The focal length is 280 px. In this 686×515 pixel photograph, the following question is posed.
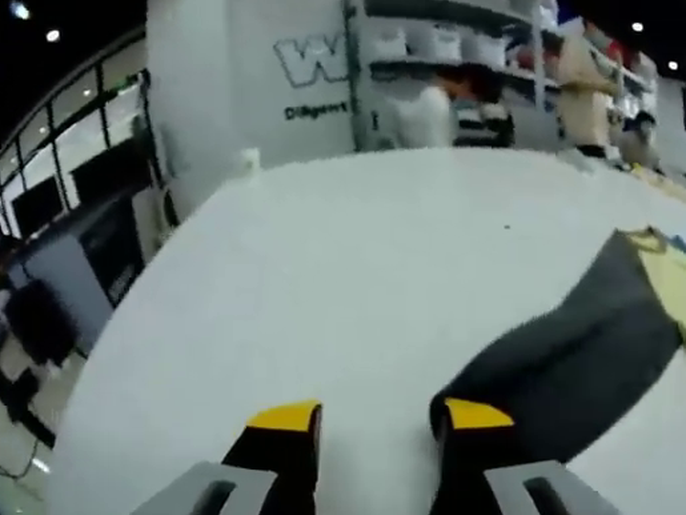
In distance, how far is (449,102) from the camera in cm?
115.3

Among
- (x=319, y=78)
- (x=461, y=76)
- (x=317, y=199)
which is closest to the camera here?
(x=317, y=199)

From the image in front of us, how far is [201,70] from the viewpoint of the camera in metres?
1.644

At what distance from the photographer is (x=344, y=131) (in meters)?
2.334

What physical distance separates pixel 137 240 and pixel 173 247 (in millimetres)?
1751

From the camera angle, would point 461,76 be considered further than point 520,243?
Yes

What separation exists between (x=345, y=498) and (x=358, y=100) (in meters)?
2.579

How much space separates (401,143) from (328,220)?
3.826ft

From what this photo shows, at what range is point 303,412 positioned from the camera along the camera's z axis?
0.093 meters

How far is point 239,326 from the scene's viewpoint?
0.734 feet

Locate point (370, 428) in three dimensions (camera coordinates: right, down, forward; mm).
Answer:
(14, 94, 135)

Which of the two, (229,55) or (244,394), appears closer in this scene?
(244,394)

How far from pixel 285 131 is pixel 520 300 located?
7.980ft

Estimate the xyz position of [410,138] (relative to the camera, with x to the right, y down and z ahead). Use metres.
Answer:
(0.318, -0.588, 1.275)

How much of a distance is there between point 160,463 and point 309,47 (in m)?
2.640

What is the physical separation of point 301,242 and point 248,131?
7.311 ft

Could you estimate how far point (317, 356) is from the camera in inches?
7.36

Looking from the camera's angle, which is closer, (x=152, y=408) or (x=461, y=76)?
(x=152, y=408)

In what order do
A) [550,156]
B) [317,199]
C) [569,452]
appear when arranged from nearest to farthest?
[569,452]
[317,199]
[550,156]

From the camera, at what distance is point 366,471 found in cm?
11.3

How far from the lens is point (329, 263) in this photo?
290mm

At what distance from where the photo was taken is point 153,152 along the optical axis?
5.479 feet

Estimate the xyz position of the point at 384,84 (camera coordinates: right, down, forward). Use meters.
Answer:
(0.320, -1.516, 2.136)
